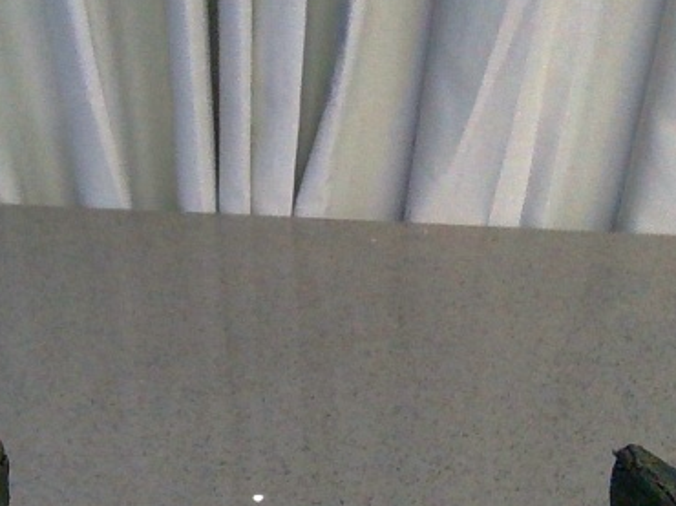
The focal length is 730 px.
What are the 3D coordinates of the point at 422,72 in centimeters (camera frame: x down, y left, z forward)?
(-14.9, -6.8, 62.6)

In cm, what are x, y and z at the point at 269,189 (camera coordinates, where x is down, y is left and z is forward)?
(-5.8, 6.4, 67.5)

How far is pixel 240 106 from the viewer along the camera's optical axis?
63.1 cm

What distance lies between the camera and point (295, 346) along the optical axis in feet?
1.67

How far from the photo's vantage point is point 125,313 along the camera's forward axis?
536 millimetres

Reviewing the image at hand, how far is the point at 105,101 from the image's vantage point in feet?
2.13

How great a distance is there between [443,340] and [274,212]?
23.5 centimetres

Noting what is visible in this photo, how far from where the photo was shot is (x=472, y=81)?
0.59 metres

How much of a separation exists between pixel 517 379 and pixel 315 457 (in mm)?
154

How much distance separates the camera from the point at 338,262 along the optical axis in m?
0.61

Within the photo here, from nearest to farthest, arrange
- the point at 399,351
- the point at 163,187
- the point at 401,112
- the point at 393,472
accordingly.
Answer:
1. the point at 393,472
2. the point at 399,351
3. the point at 401,112
4. the point at 163,187

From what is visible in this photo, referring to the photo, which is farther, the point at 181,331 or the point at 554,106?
the point at 554,106

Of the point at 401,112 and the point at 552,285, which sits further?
the point at 401,112

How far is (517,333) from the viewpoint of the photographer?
0.53 m

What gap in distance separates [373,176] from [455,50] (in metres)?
0.14

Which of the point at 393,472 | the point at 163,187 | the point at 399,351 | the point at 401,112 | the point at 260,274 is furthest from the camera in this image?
the point at 163,187

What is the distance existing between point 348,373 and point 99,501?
182 mm

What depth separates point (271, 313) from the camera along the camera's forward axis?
1.786 feet

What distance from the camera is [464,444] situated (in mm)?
429

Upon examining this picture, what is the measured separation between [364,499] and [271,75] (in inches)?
14.51

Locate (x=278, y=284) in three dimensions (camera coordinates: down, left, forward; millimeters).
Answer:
(25, 48, 582)

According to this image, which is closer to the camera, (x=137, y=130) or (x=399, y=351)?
(x=399, y=351)

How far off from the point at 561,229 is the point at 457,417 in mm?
299
